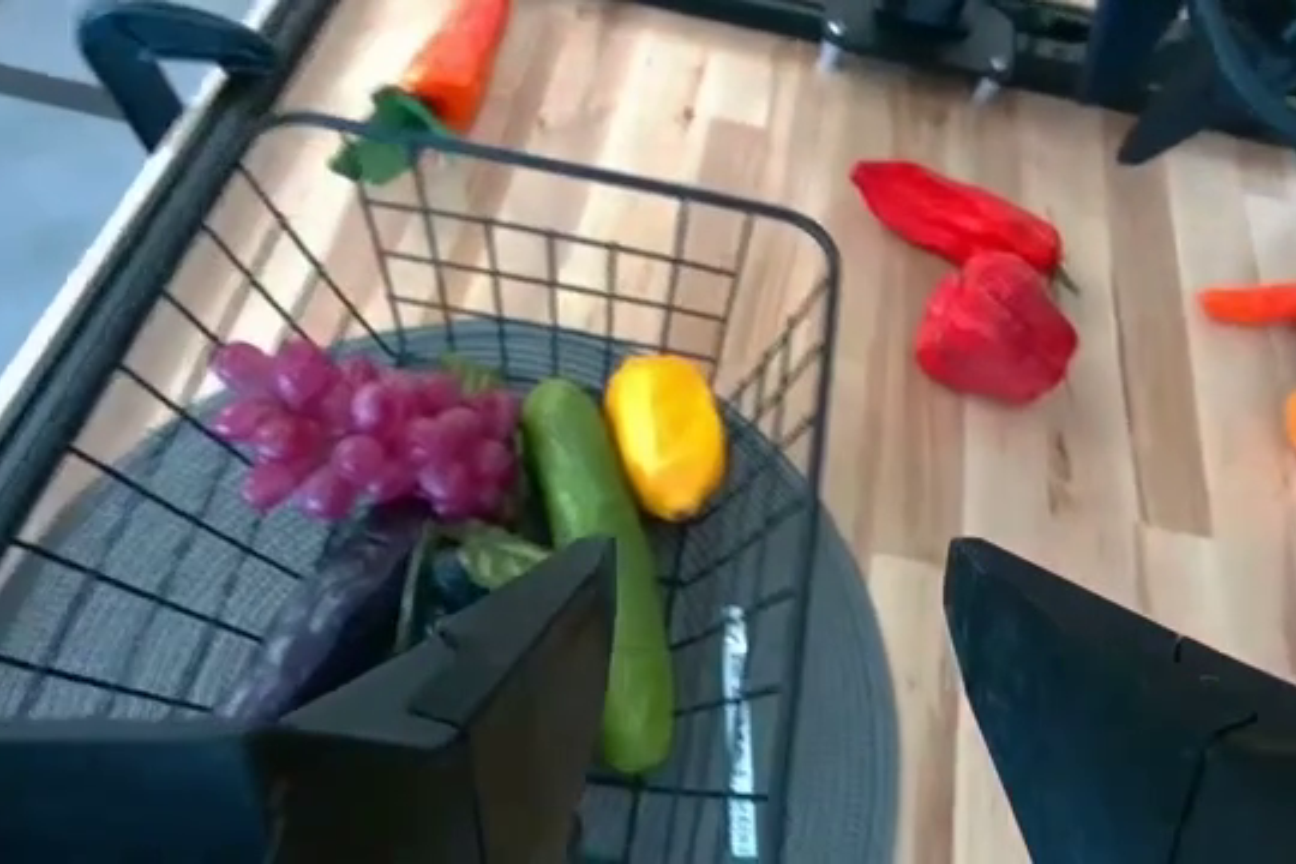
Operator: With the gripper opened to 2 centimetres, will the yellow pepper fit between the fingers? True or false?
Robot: false
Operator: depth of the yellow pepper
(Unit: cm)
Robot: about 32.3 centimetres
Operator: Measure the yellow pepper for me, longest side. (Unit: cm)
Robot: about 7.4 centimetres
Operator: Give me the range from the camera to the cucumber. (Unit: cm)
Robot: about 29.3 centimetres
